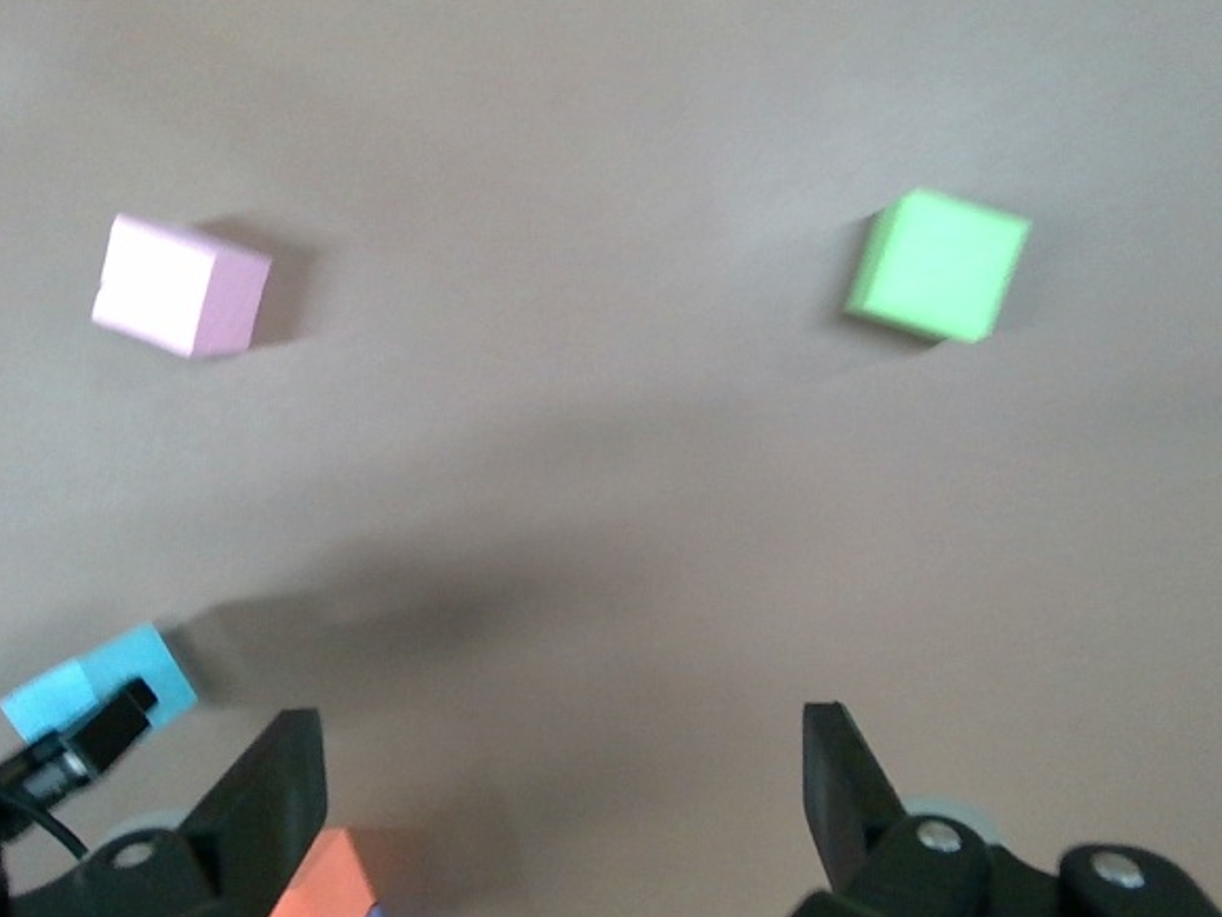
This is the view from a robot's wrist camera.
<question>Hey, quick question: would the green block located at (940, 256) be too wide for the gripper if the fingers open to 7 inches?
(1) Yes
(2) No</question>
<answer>2</answer>
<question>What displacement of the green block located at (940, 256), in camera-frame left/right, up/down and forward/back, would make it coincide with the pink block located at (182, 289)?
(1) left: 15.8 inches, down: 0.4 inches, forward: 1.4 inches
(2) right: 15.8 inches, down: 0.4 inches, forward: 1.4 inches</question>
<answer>1</answer>
